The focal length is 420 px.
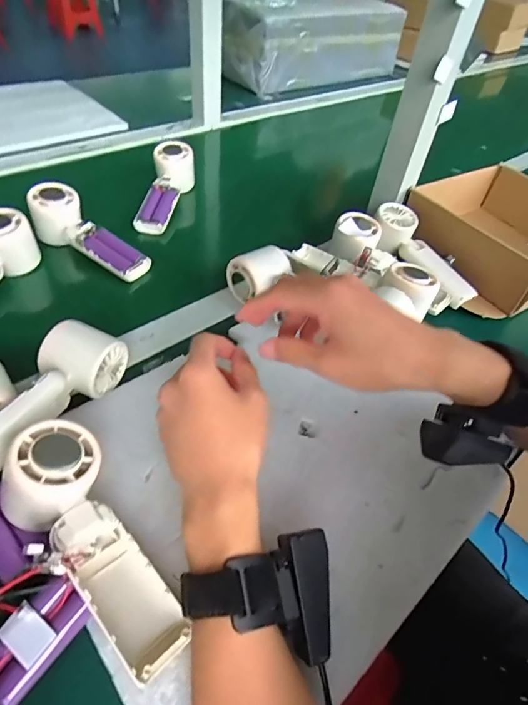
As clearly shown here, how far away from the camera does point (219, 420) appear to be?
273 millimetres

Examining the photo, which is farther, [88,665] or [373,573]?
[373,573]

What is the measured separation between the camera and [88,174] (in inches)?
26.18

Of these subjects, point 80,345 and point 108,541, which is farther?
point 80,345

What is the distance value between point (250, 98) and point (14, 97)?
18.56 inches

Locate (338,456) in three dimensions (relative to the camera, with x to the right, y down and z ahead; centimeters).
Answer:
(6.4, 8.9, 36.3)

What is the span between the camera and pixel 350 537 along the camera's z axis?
0.314 meters

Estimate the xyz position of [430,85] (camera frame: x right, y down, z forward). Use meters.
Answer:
(0.182, -0.291, 0.462)

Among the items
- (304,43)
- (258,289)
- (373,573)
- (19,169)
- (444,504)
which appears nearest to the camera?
(373,573)

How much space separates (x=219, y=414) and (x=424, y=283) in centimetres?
27.7

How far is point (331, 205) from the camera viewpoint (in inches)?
66.51

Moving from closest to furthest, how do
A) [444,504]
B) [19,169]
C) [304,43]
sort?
[444,504] < [19,169] < [304,43]

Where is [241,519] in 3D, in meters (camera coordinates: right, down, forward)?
(-0.013, 0.098, 0.247)

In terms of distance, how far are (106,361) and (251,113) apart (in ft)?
2.634

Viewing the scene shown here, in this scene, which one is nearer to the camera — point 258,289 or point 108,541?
point 108,541

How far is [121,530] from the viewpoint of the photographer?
0.943 ft

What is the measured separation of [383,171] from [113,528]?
0.516 metres

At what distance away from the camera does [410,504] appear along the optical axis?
334 millimetres

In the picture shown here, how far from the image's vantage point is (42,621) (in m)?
0.250

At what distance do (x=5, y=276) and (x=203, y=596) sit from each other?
1.397 feet

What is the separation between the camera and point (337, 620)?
0.280 metres

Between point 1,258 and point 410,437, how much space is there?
464 mm

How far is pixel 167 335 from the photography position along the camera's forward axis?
1.472 ft
